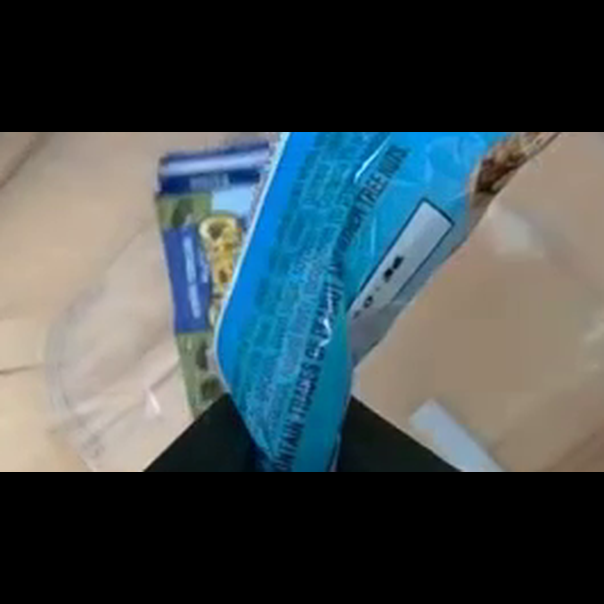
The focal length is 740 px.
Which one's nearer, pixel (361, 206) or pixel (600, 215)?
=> pixel (361, 206)
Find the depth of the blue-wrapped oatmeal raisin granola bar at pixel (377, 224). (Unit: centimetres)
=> 8.4
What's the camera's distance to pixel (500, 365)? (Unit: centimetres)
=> 21.2
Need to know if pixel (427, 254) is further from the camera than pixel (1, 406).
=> No.
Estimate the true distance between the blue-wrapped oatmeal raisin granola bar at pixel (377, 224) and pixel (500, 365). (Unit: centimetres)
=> 13.9
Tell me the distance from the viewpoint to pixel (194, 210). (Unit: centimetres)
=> 21.1
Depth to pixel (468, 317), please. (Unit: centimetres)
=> 21.4
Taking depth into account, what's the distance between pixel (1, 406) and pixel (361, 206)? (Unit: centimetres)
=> 19.9
